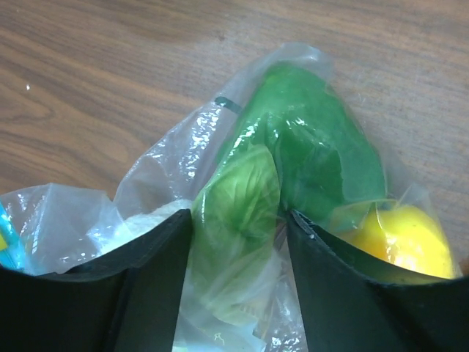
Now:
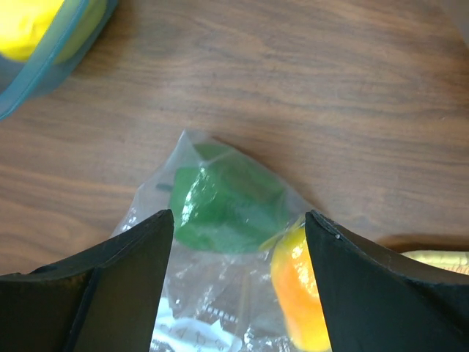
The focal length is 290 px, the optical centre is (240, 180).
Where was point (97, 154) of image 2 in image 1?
[184, 54]
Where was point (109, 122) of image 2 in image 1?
[209, 11]
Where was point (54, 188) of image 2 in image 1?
[122, 94]
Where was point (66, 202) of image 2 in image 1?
[132, 114]
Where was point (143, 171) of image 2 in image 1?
[241, 84]
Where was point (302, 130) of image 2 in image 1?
out of view
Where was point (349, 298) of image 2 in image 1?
on the gripper
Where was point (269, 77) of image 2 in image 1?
out of view
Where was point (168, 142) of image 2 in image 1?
[285, 47]
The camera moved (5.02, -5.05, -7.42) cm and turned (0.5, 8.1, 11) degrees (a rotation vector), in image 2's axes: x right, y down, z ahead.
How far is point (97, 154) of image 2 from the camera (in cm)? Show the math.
In image 1: (184, 54)
Lens distortion: small
Corrected for the turn = (184, 54) rotated by (-0.5, -8.1, -11) degrees = (116, 69)
Disparity in y = 69 - 154 = -85 px
Pixels from centre = 69 - 180 = -111 px
Depth = (focal length * move down - pixels from centre * move ahead) / disparity = (290 * (-5.05) - (-111) * (-7.42)) / (-85) = (-1464.5 - 823.62) / (-85) = -2288.12 / (-85) = 26.9 cm
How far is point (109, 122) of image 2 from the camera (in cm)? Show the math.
In image 1: (209, 11)
Lens distortion: small
Corrected for the turn = (209, 11) rotated by (-0.5, -8.1, -11) degrees = (134, 22)
Disparity in y = 22 - 122 = -100 px
Pixels from centre = 22 - 180 = -158 px
Depth = (focal length * move down - pixels from centre * move ahead) / disparity = (290 * (-5.05) - (-158) * (-7.42)) / (-100) = (-1464.5 - 1172.36) / (-100) = -2636.86 / (-100) = 26.4 cm
